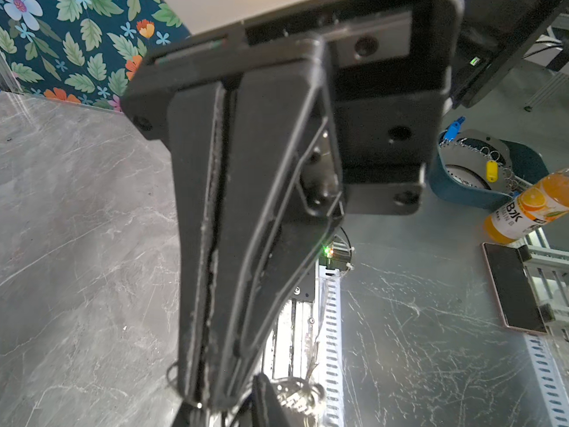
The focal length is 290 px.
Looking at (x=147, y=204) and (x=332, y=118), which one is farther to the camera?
(x=147, y=204)

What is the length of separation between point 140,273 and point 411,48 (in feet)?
1.684

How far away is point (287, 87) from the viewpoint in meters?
0.073

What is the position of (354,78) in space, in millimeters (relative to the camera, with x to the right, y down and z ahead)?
(19, -36, 90)

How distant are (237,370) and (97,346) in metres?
0.466

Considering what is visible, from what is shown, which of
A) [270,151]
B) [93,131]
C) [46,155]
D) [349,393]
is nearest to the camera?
[270,151]

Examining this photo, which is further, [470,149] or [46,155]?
[470,149]

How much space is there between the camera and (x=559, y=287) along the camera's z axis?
70.0 centimetres

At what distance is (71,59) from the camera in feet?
2.043

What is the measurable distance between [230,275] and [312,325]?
48.1cm

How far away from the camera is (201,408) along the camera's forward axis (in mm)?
66

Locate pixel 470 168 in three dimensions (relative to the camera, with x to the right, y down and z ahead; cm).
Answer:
(41.7, -9.6, 77.4)

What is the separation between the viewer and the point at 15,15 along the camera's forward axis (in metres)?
0.547

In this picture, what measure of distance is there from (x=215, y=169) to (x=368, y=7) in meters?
0.055

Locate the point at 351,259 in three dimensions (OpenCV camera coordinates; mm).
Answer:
(124, 86, 605)

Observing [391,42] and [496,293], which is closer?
[391,42]

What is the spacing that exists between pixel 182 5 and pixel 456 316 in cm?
66.0

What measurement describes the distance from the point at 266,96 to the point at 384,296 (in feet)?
1.860

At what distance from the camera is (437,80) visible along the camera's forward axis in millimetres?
86

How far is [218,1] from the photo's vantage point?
0.085 meters

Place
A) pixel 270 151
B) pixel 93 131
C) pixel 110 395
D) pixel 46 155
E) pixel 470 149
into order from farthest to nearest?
1. pixel 470 149
2. pixel 93 131
3. pixel 46 155
4. pixel 110 395
5. pixel 270 151

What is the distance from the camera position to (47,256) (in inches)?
17.80

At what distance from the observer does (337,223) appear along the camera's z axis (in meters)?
0.112
